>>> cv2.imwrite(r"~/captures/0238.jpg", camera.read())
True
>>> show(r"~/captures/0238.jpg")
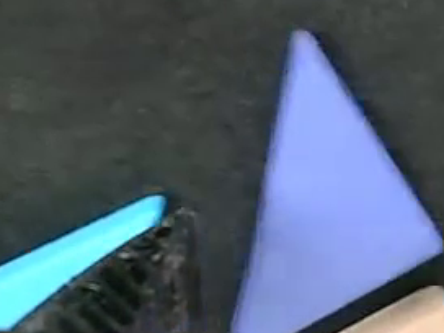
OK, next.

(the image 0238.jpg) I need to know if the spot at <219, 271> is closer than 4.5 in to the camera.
No.
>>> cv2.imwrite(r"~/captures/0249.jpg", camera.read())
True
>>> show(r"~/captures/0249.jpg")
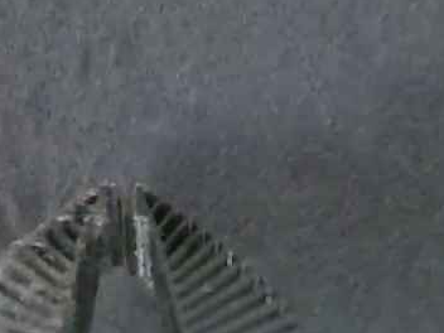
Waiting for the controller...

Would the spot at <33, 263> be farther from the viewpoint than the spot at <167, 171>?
No.
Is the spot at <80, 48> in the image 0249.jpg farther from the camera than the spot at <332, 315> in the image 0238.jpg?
No.
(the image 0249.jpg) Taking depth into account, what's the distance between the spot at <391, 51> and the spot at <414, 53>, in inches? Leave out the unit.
0.2
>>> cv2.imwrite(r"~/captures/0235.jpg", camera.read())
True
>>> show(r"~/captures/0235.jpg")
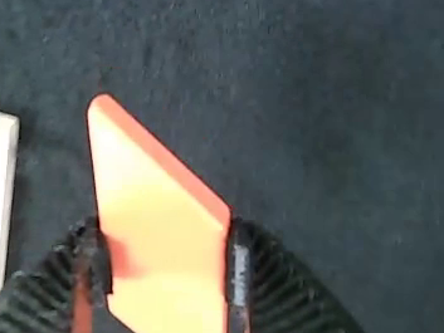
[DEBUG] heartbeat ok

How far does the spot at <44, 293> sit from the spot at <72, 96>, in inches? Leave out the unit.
3.0
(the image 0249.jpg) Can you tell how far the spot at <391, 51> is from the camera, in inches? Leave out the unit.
5.6
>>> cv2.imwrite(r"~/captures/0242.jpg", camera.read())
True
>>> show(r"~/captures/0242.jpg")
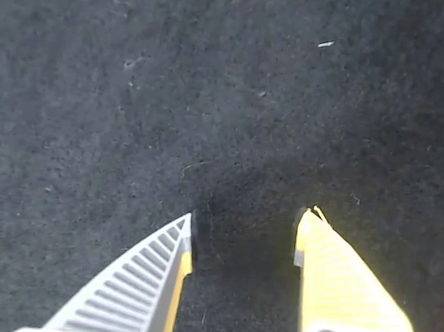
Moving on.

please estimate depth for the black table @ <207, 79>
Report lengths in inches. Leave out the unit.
4.7
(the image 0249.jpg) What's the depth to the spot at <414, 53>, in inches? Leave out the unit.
5.6
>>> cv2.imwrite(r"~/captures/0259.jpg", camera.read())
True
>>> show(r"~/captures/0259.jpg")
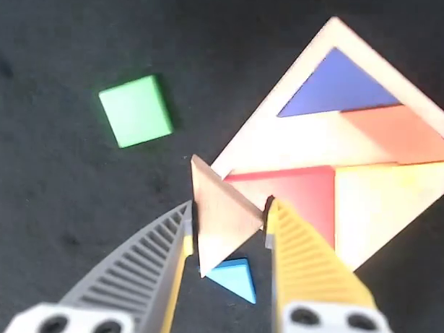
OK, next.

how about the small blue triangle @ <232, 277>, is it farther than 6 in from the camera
Yes.
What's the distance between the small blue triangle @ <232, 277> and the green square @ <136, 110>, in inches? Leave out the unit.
5.1
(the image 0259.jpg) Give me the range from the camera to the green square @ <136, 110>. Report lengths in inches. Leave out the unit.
7.6
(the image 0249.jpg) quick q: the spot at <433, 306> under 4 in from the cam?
No.
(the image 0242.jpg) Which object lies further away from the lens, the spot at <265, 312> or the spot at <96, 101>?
spot at <265, 312>
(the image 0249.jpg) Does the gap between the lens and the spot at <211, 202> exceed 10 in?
No.
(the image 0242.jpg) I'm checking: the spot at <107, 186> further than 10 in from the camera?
No.
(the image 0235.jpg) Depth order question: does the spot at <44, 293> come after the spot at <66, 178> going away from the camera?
No.
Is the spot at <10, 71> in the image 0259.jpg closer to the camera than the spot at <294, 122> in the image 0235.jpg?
No.
